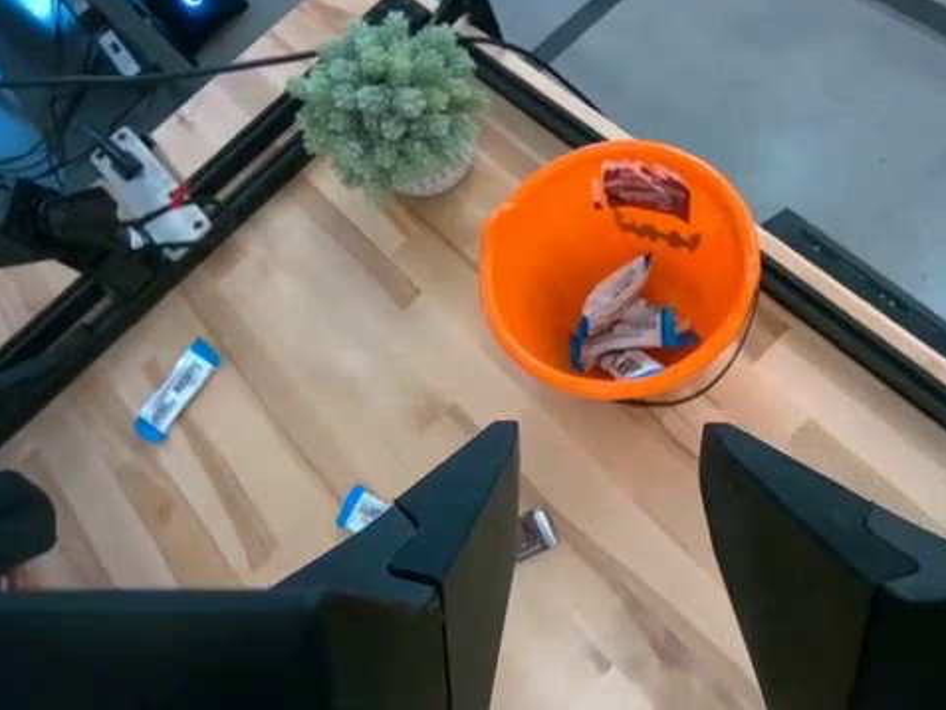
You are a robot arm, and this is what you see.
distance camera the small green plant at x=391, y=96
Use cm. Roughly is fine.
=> 48 centimeters.
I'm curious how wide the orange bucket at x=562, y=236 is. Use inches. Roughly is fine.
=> 7 inches.
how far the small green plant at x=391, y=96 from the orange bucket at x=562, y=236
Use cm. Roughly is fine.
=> 17 centimeters.
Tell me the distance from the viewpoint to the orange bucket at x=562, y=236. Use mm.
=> 462 millimeters.
